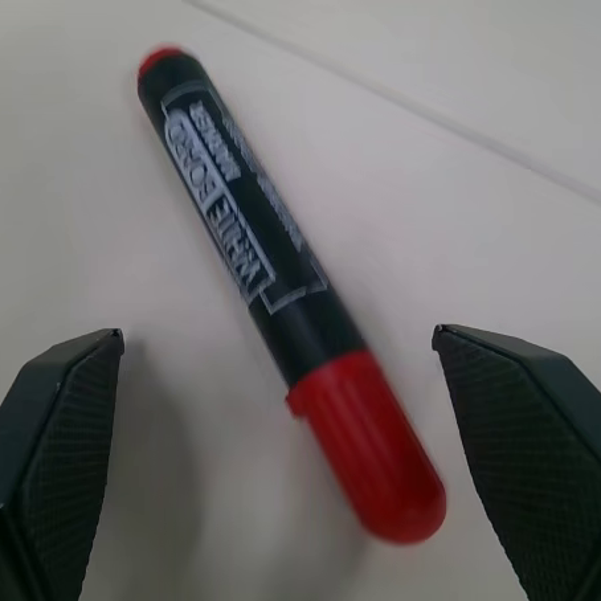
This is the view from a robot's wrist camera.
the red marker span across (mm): 18
